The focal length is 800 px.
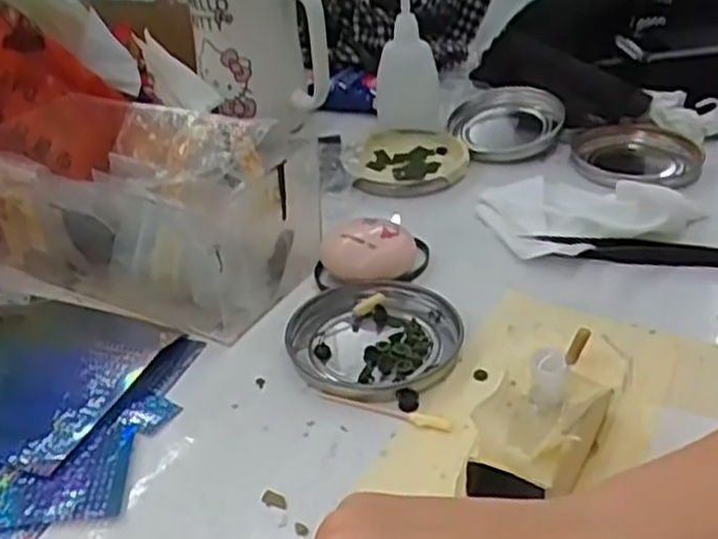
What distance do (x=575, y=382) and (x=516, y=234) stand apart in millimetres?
162

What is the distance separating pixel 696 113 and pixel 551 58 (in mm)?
105

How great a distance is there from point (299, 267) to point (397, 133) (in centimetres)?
16.9

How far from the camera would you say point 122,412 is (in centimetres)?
33.8

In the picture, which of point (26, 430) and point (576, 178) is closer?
point (26, 430)

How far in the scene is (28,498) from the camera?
11.91 inches

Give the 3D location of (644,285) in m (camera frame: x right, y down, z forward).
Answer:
(0.146, 0.008, 0.410)

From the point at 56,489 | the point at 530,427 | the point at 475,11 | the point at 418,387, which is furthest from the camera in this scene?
the point at 475,11

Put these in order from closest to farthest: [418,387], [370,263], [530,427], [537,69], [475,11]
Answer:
[530,427]
[418,387]
[370,263]
[537,69]
[475,11]

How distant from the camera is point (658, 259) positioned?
417mm

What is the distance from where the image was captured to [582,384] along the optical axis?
29.5 cm

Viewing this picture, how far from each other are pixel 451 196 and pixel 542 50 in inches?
5.08

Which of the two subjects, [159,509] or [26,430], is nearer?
[159,509]

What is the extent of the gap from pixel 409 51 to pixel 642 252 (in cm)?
21.2

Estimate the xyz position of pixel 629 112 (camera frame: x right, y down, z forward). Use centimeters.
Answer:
(18.1, -10.5, 54.0)

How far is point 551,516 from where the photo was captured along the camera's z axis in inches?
7.34

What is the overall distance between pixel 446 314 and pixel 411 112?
0.222 meters

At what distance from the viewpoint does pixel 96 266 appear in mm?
410

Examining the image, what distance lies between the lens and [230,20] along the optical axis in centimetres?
52.0

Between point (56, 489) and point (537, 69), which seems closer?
point (56, 489)

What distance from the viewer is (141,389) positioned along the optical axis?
0.350 meters

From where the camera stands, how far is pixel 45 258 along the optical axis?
16.66 inches

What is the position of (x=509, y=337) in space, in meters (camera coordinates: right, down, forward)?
(0.060, 0.027, 0.322)
